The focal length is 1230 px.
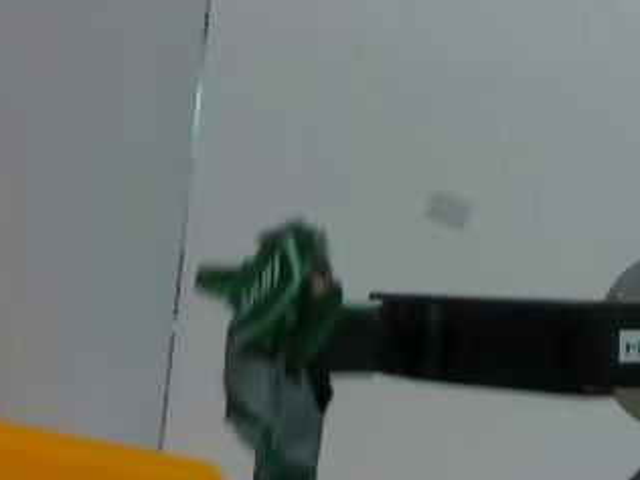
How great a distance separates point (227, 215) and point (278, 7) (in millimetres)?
156

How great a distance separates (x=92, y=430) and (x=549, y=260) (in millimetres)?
331

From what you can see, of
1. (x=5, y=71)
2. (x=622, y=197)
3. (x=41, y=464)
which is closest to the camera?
(x=41, y=464)

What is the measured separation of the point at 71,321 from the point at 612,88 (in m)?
0.387

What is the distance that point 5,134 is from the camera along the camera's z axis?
712mm

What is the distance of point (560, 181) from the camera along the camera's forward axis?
0.832 m

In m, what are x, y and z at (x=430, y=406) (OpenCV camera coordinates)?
(0.077, 0.115, 0.853)

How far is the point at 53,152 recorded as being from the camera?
29.81 inches

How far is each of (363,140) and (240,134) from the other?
0.095 metres

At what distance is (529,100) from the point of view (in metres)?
0.840

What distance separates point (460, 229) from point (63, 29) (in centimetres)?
29.7

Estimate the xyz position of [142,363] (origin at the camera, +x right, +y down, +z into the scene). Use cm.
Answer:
(-12.8, 9.0, 88.9)

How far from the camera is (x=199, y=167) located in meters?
0.916

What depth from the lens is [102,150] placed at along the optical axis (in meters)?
0.809

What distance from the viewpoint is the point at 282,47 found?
89.7 cm

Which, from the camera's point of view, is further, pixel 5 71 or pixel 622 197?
pixel 622 197

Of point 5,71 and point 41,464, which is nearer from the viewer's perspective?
point 41,464

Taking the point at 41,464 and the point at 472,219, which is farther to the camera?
the point at 472,219

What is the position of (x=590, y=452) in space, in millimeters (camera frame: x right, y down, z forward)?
(179, 141, 817)

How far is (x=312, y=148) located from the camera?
88.8cm

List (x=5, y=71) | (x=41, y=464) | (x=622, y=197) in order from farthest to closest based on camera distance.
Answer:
(x=622, y=197), (x=5, y=71), (x=41, y=464)

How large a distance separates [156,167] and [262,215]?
8.5 centimetres

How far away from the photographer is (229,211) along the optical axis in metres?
0.908
